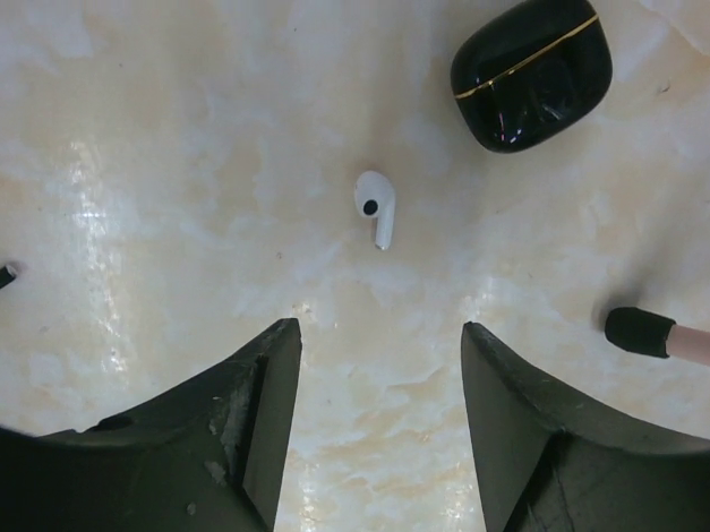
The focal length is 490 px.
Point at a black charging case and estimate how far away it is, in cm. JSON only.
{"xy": [530, 76], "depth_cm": 16.0}
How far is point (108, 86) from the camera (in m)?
0.166
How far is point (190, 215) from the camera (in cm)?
18.6
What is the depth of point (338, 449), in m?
0.233
